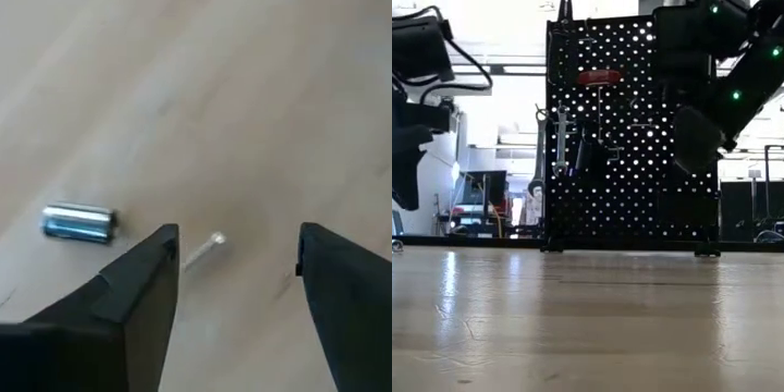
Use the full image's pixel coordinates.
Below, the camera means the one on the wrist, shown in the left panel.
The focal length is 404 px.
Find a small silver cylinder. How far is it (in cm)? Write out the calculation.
Position in the image: (78, 223)
Edges: (40, 218), (116, 227)
Apparent span = sqrt((116 - 40)^2 + (227 - 218)^2) = 77 px
True span ≈ 3.4 cm
Distance = focal length * true span / apparent span = 404 * 3.4 / 77 = 17.8 cm
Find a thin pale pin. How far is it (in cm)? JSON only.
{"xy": [205, 249], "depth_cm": 16.8}
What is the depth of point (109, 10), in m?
0.180
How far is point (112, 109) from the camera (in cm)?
17.7
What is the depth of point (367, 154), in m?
0.164
